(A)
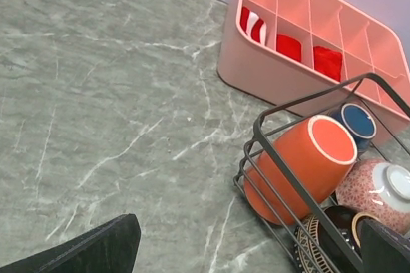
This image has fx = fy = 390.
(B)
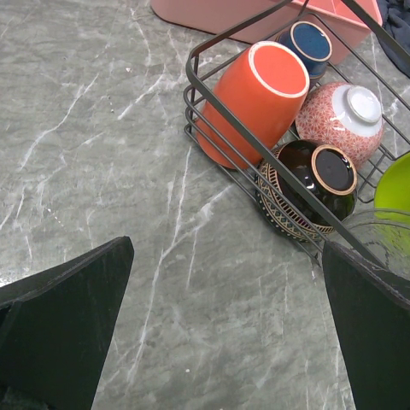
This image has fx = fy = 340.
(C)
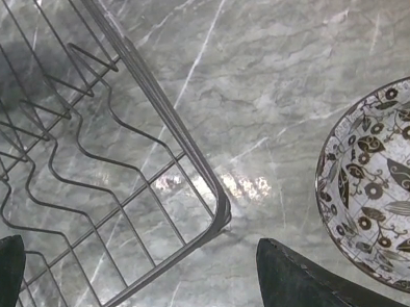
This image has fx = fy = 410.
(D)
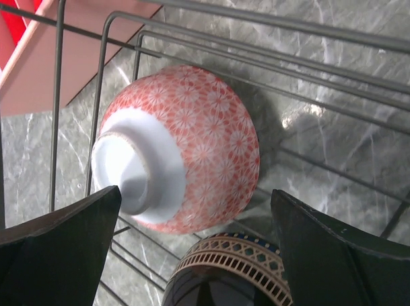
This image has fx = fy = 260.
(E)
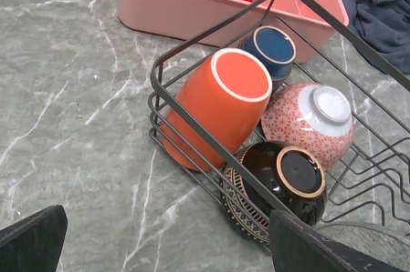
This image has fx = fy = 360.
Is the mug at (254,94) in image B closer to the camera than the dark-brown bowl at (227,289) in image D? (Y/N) N
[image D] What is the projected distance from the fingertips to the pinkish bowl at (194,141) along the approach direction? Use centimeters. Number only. 0.9
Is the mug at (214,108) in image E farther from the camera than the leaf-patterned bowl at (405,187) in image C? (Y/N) Y
